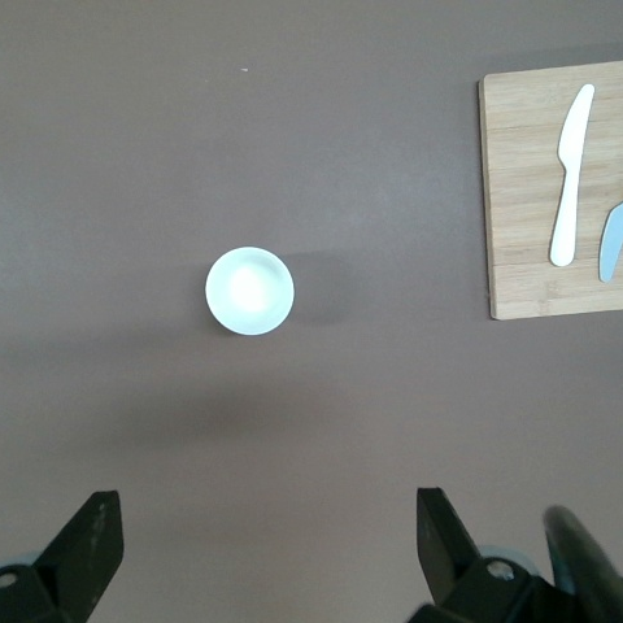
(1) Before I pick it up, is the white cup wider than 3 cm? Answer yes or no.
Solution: yes
